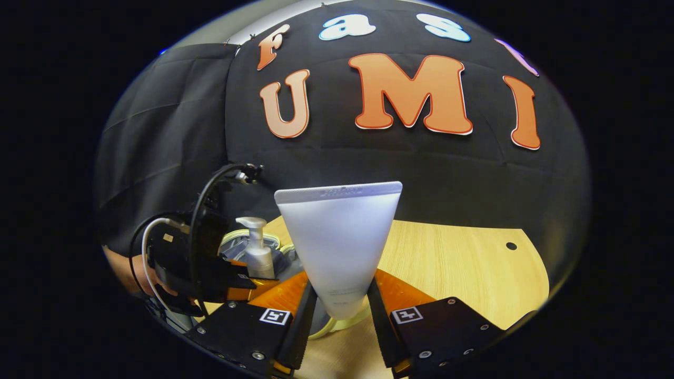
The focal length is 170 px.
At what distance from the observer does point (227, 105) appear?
670 millimetres

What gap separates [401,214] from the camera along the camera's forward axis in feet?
1.981

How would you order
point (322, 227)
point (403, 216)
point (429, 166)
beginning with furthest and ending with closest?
point (403, 216)
point (429, 166)
point (322, 227)

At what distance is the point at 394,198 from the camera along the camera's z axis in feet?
0.241

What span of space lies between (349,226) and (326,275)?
45mm

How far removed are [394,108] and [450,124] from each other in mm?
171

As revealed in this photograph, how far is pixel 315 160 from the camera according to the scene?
2.027 feet

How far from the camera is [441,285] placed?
304 mm

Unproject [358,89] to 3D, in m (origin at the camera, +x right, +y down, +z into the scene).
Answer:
(0.057, -0.365, 0.420)

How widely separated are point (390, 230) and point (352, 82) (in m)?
0.576

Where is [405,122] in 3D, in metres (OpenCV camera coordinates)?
(0.186, -0.236, 0.418)

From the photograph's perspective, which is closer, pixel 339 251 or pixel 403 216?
pixel 339 251

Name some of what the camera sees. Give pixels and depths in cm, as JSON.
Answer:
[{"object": "white tube", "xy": [338, 242], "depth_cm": 7.8}]

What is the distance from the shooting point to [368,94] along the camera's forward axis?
415 millimetres

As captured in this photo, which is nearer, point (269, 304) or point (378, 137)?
point (269, 304)

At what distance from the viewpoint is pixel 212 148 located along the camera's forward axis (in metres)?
0.682

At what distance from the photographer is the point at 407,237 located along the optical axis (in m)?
0.520

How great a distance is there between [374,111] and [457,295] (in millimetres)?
602
